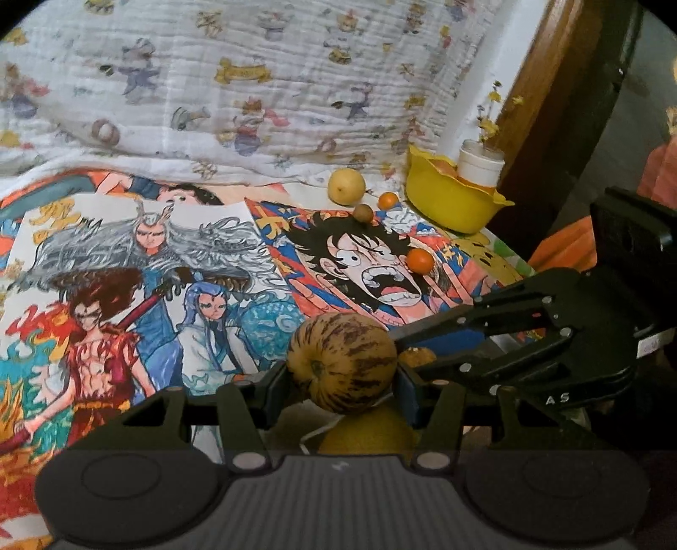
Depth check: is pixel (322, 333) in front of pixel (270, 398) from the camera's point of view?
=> no
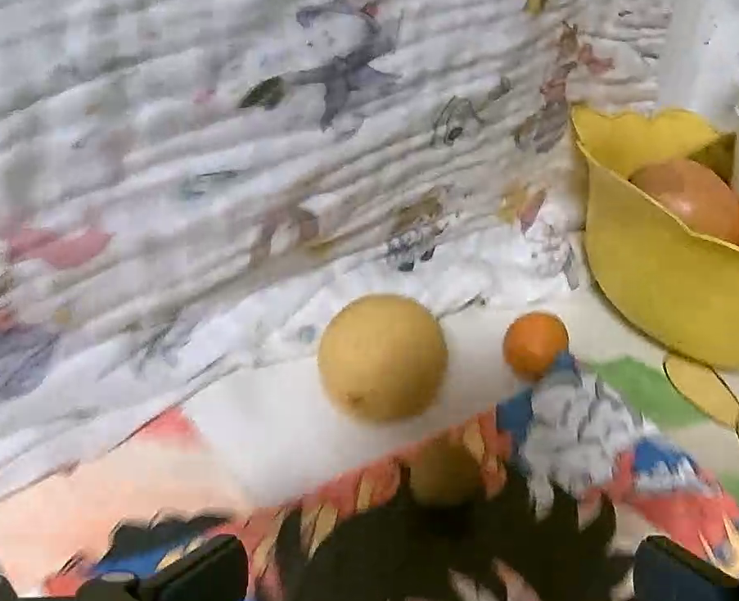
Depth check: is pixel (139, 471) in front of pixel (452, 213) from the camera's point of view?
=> yes
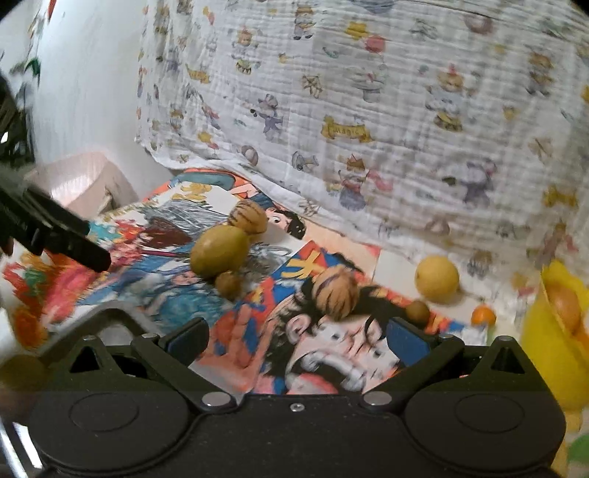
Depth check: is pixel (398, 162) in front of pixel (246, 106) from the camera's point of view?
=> yes
